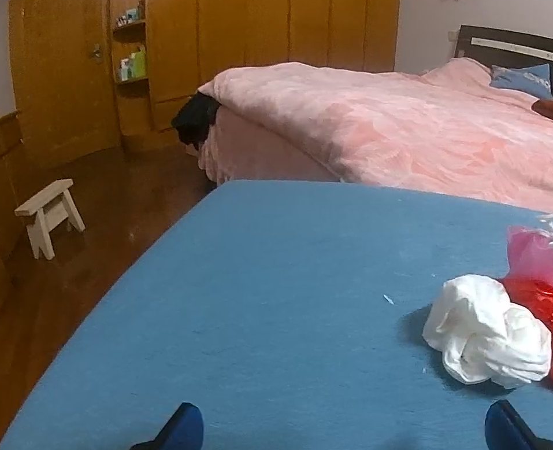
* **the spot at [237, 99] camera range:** 1.10 metres.
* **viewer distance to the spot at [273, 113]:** 0.80 metres.
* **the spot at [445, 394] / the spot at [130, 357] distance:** 0.19 metres.
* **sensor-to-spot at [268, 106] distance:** 0.83 metres.
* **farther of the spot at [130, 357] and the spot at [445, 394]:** The spot at [130, 357].
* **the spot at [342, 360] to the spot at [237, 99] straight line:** 1.05 metres.
